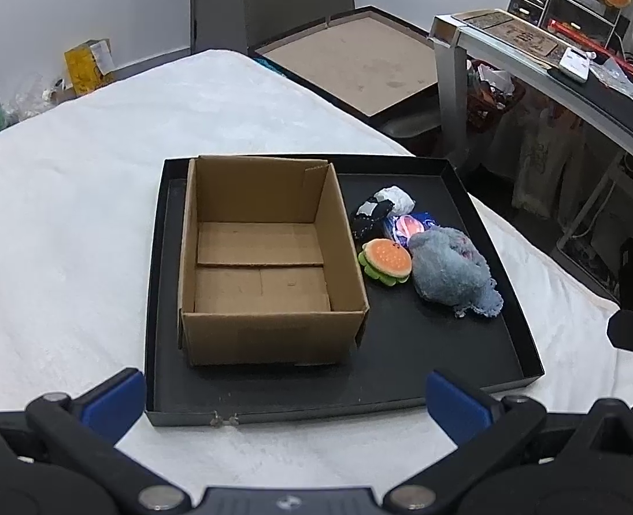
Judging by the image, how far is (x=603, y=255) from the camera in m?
0.82

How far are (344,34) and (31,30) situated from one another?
111.3 cm

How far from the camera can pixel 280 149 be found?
610 millimetres

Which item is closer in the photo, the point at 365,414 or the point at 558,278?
the point at 365,414

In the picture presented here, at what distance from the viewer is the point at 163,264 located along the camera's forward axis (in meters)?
0.45

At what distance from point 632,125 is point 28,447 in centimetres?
61.2

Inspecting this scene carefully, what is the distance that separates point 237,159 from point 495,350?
0.34m

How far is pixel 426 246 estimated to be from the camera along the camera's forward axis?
453 mm

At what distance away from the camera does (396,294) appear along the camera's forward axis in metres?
0.47

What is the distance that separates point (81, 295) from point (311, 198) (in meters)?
0.27

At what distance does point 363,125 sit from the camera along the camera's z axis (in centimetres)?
66.9

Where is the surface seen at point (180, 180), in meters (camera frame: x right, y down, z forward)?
(-0.175, -0.100, 0.533)

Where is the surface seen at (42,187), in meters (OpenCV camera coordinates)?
(-0.378, -0.099, 0.506)

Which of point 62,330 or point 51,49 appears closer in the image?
point 62,330

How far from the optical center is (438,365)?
16.45 inches

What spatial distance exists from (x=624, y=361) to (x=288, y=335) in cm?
43.8

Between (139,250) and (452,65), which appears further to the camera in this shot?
(452,65)

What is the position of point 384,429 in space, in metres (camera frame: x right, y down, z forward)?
(0.064, 0.156, 0.370)

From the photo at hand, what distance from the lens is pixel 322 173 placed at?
447 mm

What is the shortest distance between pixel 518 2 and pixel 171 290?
78.3 centimetres

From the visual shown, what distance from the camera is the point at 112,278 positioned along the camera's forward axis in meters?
0.43

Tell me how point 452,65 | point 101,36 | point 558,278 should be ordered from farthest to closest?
point 101,36, point 452,65, point 558,278

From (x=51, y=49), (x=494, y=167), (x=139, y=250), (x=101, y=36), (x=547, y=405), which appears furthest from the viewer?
(x=101, y=36)
